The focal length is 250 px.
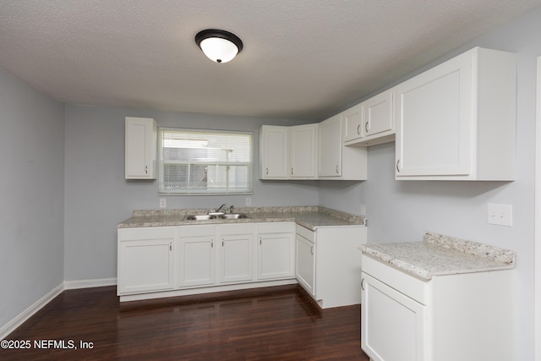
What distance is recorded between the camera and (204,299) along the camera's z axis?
9.47 feet

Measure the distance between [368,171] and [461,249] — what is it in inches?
48.3

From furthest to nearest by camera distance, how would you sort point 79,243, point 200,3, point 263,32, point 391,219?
point 79,243 > point 391,219 > point 263,32 > point 200,3

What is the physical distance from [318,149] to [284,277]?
1708 millimetres

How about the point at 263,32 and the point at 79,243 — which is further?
the point at 79,243

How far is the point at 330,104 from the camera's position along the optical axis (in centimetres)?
316

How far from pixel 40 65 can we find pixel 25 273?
1952 mm

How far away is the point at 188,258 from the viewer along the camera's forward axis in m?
2.93

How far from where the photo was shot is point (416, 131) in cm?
177

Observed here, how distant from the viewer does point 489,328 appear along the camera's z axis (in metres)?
1.43

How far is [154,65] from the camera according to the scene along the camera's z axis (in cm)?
205

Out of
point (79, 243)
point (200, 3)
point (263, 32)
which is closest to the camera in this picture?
point (200, 3)

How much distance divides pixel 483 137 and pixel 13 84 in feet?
12.0

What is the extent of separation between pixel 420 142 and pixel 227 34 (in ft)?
4.82

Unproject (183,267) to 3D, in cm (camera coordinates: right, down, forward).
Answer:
(-101, 101, 292)

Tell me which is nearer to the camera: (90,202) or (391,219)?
(391,219)

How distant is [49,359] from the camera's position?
74.7 inches

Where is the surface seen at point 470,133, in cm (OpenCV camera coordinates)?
(112, -26, 141)

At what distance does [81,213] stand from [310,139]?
3091mm

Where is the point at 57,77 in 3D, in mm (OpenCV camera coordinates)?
(-1955, -945, 2307)

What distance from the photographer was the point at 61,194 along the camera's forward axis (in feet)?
10.1

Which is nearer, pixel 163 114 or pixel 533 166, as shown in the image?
pixel 533 166

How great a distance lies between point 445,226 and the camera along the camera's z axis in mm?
1868
